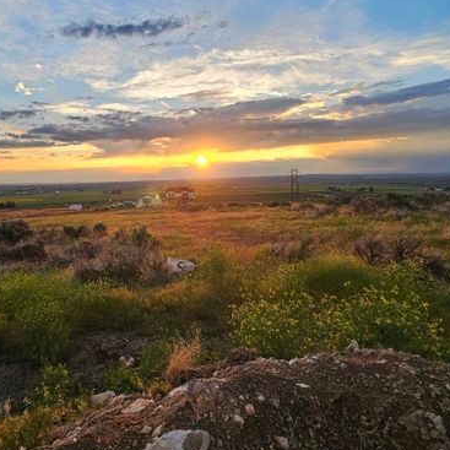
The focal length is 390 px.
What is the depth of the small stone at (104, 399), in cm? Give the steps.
Edges: (90, 402), (115, 395)
True span ≈ 35.4 cm
Apparent span = √((115 - 90)² + (402 - 395)²) = 26 px
Depth = focal length × true span / apparent span = 390 × 35.4 / 26 = 531.0 cm
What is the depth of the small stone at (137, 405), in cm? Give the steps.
Edges: (124, 415), (150, 398)
True span ≈ 33.0 cm
Apparent span = √((150 - 124)² + (415 - 398)²) = 31 px
Depth = focal length × true span / apparent span = 390 × 33.0 / 31 = 415.2 cm
